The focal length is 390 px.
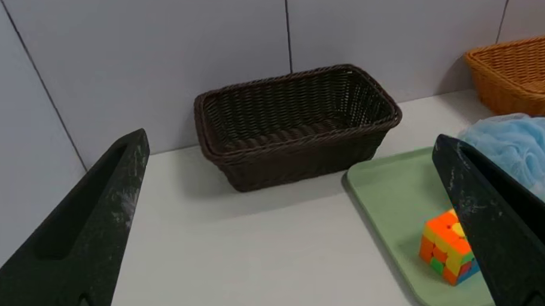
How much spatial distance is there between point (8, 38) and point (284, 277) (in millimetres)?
492

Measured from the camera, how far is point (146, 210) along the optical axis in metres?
0.597

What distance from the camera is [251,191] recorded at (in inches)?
23.88

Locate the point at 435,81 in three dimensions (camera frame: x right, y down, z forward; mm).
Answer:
(319, -140, 765)

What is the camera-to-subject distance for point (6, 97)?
0.484 meters

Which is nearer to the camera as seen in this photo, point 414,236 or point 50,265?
point 50,265

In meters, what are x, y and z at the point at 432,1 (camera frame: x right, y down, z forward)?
(0.274, -0.259, 0.665)

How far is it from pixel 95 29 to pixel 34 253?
0.581 meters

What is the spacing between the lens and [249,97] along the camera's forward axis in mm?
674

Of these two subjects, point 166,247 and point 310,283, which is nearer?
point 310,283

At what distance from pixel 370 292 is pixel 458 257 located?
10.4 cm

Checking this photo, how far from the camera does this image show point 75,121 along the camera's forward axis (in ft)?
2.126

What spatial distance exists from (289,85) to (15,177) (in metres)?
0.435

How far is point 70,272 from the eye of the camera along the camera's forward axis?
7.1cm

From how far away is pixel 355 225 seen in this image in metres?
0.531

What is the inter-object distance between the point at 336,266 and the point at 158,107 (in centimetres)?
40.2

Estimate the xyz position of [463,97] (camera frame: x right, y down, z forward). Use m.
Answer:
(0.375, -0.109, 0.764)

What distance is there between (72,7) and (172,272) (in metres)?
0.403

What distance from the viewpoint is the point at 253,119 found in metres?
0.698

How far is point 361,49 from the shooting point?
0.690 m

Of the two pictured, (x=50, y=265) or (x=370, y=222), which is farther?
(x=370, y=222)

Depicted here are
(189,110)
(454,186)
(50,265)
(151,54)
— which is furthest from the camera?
(189,110)

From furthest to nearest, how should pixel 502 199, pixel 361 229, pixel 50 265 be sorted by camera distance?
pixel 361 229, pixel 502 199, pixel 50 265
